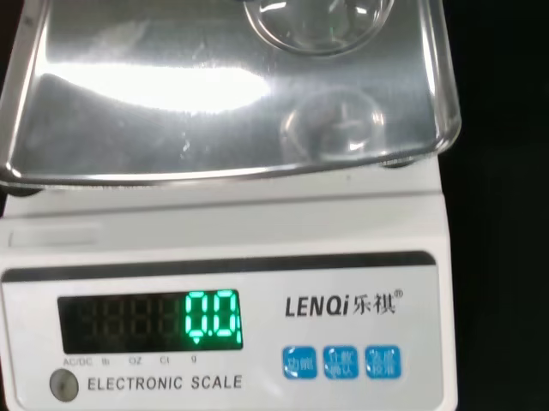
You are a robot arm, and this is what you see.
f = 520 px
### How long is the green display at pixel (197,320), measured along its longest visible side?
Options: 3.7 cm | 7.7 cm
7.7 cm

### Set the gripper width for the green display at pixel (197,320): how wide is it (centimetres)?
2.4 cm

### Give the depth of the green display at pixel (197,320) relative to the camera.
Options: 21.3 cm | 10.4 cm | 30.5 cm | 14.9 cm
21.3 cm

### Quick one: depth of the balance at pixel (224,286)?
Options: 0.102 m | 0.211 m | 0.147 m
0.211 m

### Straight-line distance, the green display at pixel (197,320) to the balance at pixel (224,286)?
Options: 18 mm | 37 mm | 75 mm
18 mm

